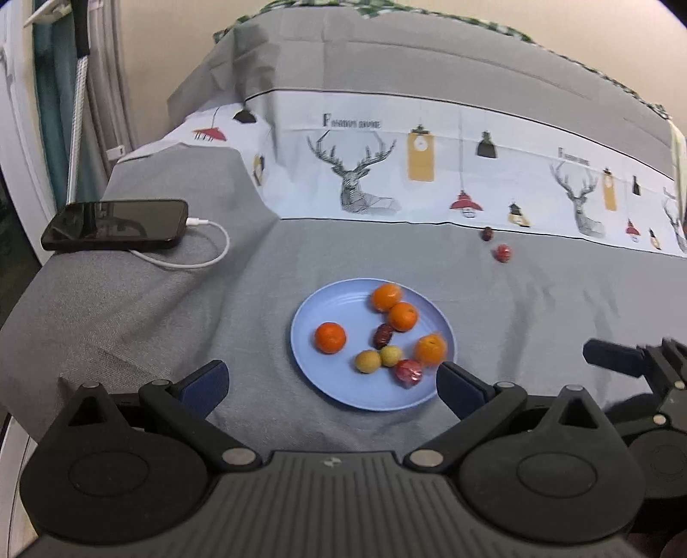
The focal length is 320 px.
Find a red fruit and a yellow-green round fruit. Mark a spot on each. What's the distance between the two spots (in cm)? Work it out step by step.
Red fruit: at (408, 371), depth ≈ 34.2 cm
Yellow-green round fruit: at (368, 361), depth ≈ 35.3 cm
Difference in the image plane ≈ 4.6 cm
Depth difference = 35.3 - 34.2 = 1.1 cm
Straight-line distance = sqrt(difference in the image plane^2 + depth difference^2) = sqrt(4.6^2 + 1.1^2) = 4.7 cm
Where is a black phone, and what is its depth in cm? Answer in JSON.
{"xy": [123, 223], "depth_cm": 26.7}
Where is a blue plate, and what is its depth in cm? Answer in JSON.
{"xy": [342, 303], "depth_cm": 43.5}
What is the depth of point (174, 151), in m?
0.426
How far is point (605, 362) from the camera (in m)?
0.161
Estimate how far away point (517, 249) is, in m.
0.575
